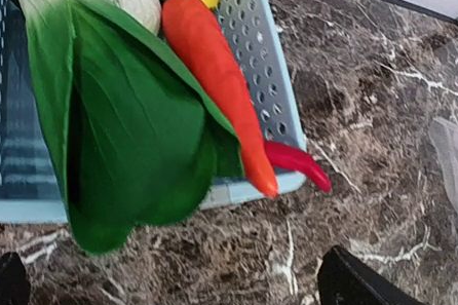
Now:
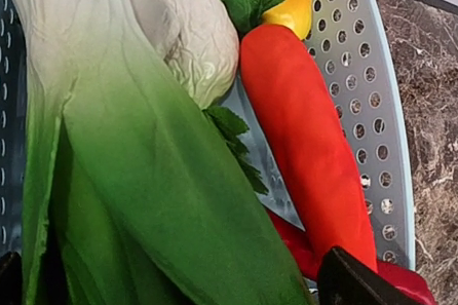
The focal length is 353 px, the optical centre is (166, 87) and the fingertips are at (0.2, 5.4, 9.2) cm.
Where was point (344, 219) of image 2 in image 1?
[228, 98]
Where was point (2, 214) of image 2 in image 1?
out of view
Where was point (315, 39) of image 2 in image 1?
[223, 6]
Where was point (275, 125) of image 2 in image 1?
[182, 50]
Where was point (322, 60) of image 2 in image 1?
[228, 19]
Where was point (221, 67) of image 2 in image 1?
[146, 21]
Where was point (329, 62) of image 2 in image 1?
[232, 19]
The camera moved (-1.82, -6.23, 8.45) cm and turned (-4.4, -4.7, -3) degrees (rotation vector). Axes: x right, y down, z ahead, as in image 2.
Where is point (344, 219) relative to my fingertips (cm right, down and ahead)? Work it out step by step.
Match in image 1: (228, 98)
Lens distortion: too large to triangulate
Depth ~ 13.1 cm
Right of the camera ~ 7.6 cm
Down from the camera ~ 5.6 cm
From the fingertips = (right, down, depth) - fingertips = (7.6, 5.6, 13.1) - (0.2, 5.4, 9.2) = (7.4, 0.2, 3.9) cm
Between the fingers? no
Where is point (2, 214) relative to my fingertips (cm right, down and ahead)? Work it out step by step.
Match in image 1: out of view, so can't triangulate
Depth ~ 15.0 cm
Right of the camera ~ -7.9 cm
Down from the camera ~ 6.1 cm
From the fingertips = (right, down, depth) - fingertips = (-7.9, 6.1, 15.0) - (0.2, 5.4, 9.2) = (-8.1, 0.7, 5.8) cm
Between the fingers? no
